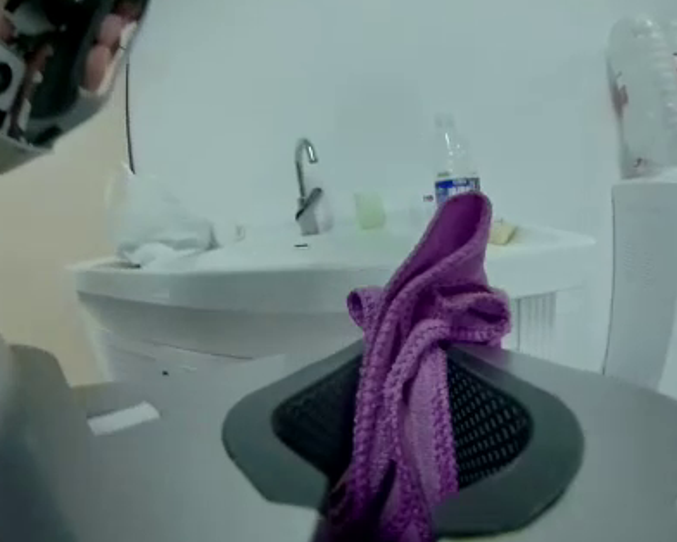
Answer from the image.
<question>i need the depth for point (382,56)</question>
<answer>603 millimeters.</answer>
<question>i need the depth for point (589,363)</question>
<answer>645 millimeters.</answer>
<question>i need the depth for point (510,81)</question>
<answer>500 millimeters.</answer>
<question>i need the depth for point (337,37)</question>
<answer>629 millimeters.</answer>
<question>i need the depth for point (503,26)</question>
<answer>450 millimeters.</answer>
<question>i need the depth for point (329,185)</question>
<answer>764 millimeters.</answer>
